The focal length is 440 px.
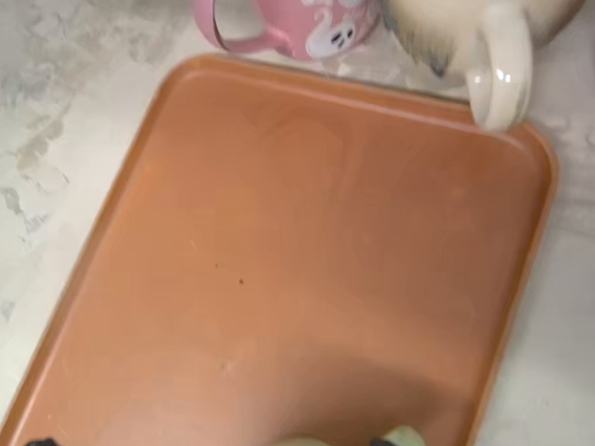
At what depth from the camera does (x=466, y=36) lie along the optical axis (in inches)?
9.37

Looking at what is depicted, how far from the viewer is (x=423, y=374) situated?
0.26 metres

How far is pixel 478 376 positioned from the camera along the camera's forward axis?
0.25 m

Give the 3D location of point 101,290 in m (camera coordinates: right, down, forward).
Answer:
(-0.147, 0.048, 0.311)

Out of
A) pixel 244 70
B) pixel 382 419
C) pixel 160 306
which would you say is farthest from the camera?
pixel 244 70

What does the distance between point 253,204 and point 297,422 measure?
0.13 m

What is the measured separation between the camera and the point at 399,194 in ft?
0.94

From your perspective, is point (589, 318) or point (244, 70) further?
point (244, 70)

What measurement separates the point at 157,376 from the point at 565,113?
28.4 cm

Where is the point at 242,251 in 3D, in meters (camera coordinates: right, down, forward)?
(-0.039, 0.018, 0.296)

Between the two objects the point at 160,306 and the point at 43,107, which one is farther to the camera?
the point at 43,107

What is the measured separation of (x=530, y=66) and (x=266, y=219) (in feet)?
0.52

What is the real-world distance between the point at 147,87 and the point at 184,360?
0.21m

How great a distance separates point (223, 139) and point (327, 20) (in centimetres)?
10.2

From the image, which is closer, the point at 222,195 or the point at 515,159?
the point at 515,159

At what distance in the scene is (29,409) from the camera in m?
0.30

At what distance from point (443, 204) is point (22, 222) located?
1.076 ft

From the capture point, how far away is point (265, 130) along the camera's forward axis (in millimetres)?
318

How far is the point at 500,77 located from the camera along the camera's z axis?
22.0 centimetres

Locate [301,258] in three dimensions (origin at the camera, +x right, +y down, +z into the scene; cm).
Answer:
(0.0, 2.1, 28.7)

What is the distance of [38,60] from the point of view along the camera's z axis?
40.2cm

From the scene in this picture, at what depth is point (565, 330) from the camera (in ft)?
0.83

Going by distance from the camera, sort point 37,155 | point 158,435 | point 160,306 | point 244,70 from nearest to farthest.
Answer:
point 158,435
point 160,306
point 244,70
point 37,155
